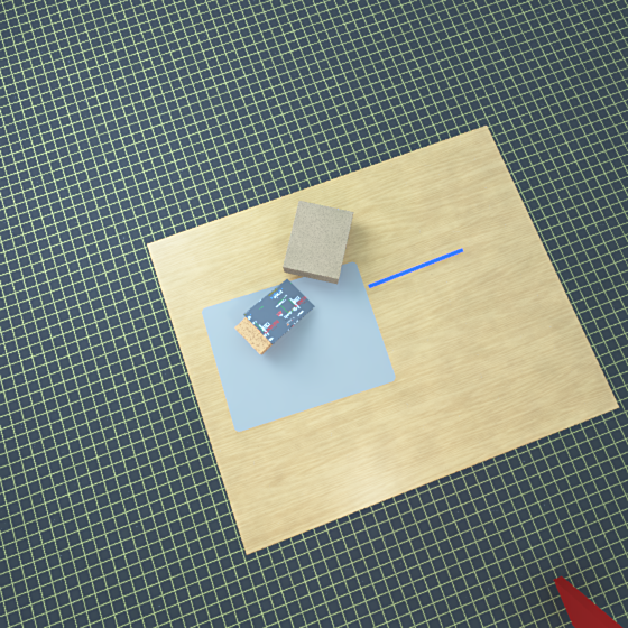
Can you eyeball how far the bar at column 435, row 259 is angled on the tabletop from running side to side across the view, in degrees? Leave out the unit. 22
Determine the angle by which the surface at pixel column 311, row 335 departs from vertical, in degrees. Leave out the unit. 90
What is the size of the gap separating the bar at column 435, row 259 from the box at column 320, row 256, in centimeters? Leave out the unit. 7
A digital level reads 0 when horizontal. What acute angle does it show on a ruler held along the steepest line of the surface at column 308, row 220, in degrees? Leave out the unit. 0
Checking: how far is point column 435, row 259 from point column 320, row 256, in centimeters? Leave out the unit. 28
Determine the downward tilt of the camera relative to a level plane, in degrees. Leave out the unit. 82
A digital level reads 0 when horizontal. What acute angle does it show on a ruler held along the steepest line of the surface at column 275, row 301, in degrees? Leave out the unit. 20
